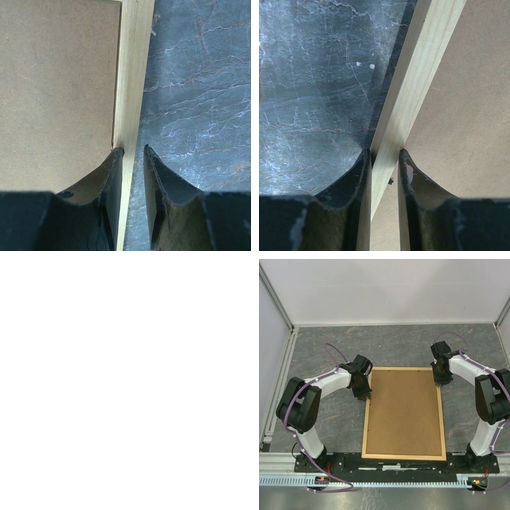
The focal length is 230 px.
Hey, is the hand aimed at the rail located at (x=131, y=62) to within about 2 centimetres? Answer yes or no.
Answer:
No.
From the fingertips, how far forward (along the gripper axis) is the rail located at (x=131, y=62)? Tell me briefly.
Answer:
2.6 centimetres along the approach axis.
